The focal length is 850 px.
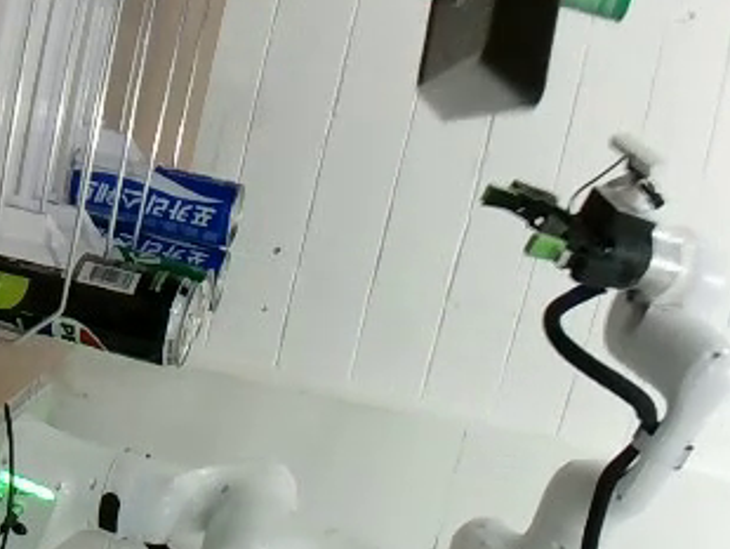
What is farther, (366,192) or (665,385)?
(366,192)

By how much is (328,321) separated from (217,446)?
0.438 m

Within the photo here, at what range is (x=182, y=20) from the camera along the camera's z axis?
34.92 inches

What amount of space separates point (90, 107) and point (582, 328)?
175.7cm

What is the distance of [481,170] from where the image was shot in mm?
2122

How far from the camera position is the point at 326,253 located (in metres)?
2.135

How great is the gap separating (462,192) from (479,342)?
15.14 inches

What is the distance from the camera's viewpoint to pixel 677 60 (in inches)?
82.54

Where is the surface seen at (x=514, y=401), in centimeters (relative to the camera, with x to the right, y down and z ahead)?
(39.4, 32.6, 219.6)

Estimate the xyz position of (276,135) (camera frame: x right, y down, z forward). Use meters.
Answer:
(-0.214, -0.346, 2.098)

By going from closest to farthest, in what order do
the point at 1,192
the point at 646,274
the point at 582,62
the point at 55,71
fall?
the point at 1,192 < the point at 55,71 < the point at 646,274 < the point at 582,62

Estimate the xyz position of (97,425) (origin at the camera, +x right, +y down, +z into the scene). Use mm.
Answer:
(-702, 393, 2149)

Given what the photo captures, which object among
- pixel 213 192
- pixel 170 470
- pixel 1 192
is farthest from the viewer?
pixel 170 470

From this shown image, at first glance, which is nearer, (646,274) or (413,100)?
(646,274)

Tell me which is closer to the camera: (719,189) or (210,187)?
(210,187)

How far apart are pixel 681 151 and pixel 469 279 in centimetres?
65.8

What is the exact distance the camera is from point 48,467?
3.185 feet

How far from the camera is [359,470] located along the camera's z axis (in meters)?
2.187

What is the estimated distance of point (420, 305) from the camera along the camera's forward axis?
7.075ft

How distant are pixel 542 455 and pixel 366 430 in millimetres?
477

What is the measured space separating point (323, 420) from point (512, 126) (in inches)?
34.95

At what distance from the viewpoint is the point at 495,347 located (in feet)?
7.146

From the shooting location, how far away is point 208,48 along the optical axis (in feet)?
3.502
